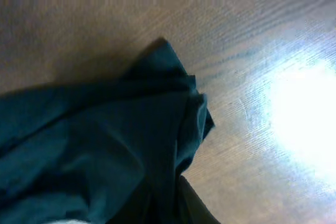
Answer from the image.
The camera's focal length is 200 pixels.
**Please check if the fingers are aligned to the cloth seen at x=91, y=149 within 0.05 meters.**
no

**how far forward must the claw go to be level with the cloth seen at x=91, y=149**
roughly 10.3 centimeters

